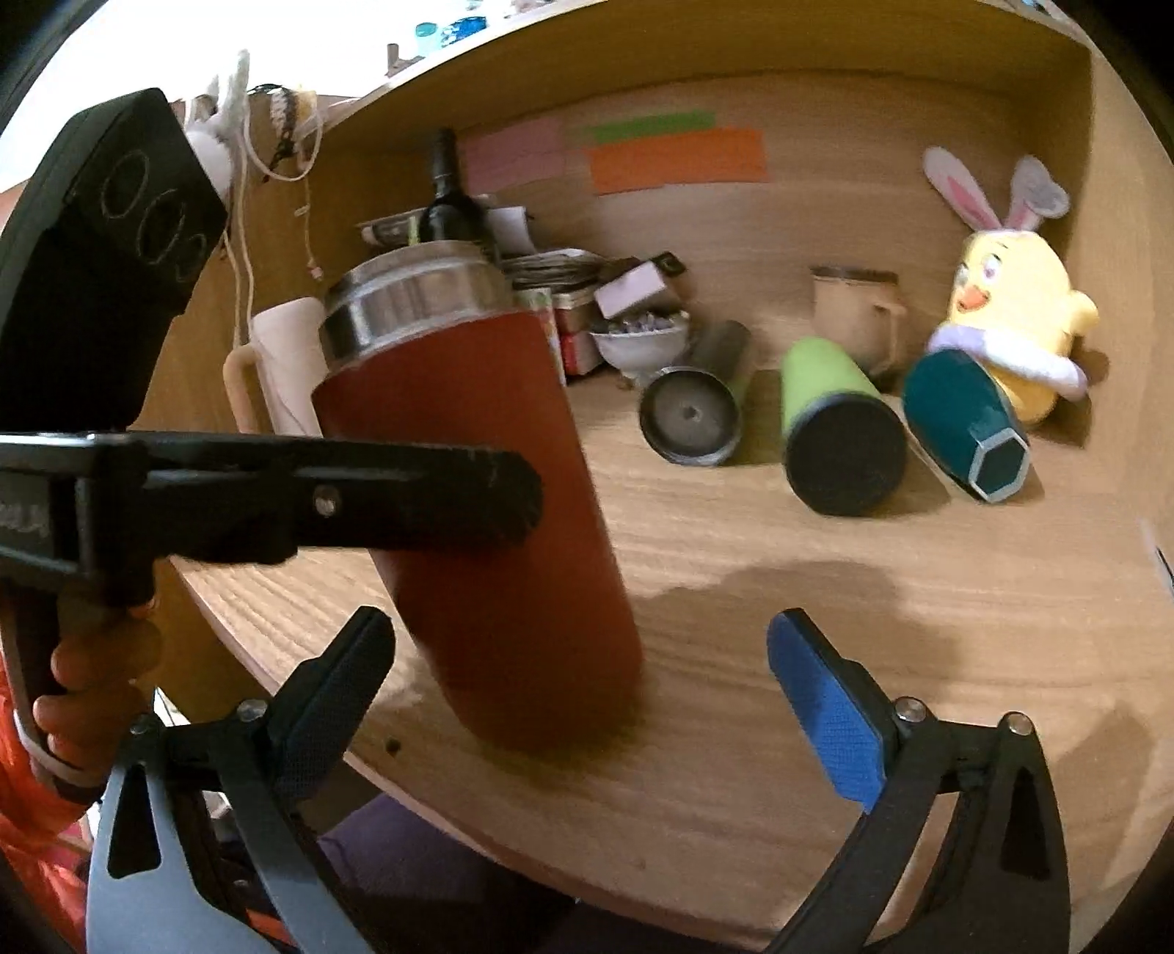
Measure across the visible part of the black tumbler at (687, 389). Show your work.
Actual size ≈ 5.6 cm
Endpoints: (650, 383), (743, 399)
Apparent size = √((743 - 650)² + (399 - 383)²) = 94 px
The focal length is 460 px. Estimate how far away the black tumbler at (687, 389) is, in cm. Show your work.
Distance = focal length × actual size / apparent size = 460 × 5.6 / 94 = 27.4 cm
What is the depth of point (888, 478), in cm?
18.4
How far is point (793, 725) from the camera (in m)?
0.114
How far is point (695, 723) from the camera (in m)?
0.123
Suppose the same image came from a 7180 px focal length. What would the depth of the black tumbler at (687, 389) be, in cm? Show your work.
Distance = focal length × actual size / apparent size = 7180 × 5.6 / 94 = 427.7 cm
